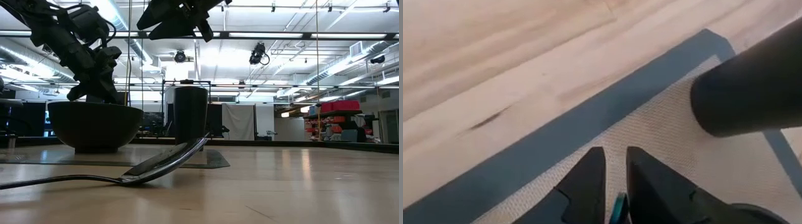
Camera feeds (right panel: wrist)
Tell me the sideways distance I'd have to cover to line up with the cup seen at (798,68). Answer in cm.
Something like 11.5 centimeters to the right.
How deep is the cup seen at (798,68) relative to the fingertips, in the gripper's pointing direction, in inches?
It's 3.7 inches.
